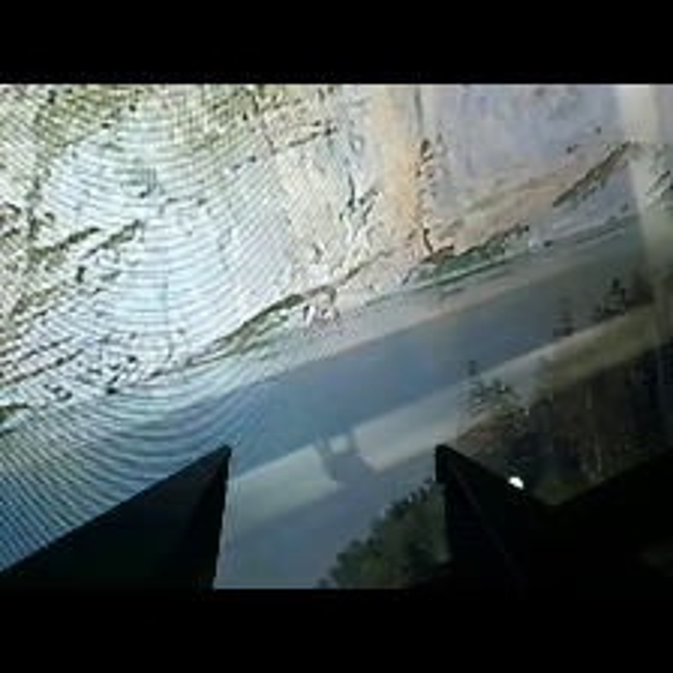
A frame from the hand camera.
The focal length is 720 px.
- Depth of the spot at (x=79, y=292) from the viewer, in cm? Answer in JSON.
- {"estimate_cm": 24.5}
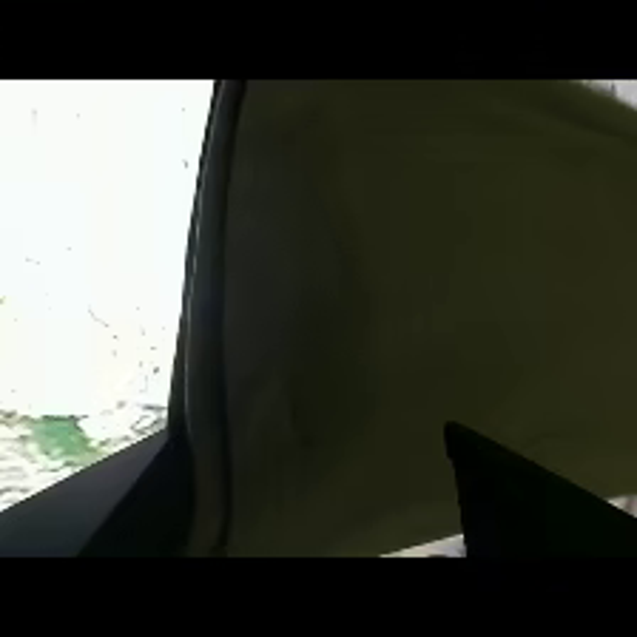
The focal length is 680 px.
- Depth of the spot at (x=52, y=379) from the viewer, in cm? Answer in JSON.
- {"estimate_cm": 19.7}
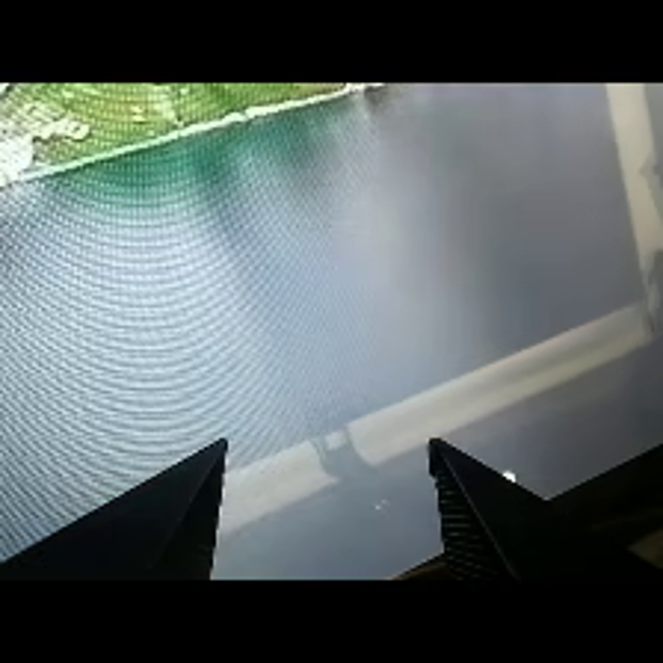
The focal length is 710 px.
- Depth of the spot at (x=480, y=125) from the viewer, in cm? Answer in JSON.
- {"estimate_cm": 28.5}
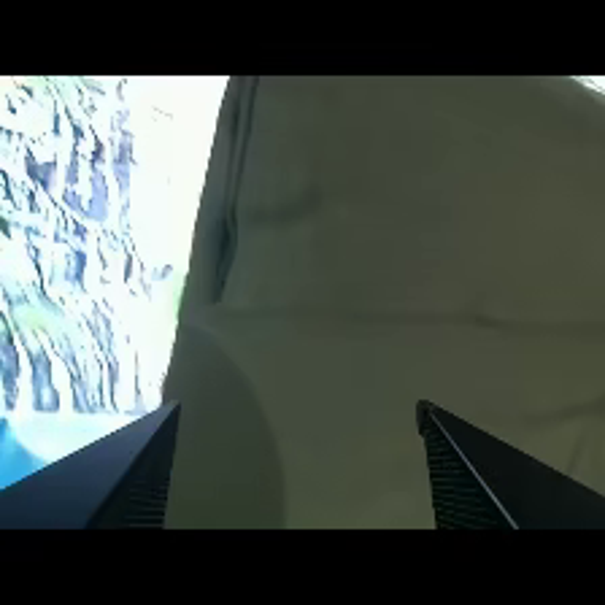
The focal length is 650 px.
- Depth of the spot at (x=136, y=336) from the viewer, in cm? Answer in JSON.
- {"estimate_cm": 34.3}
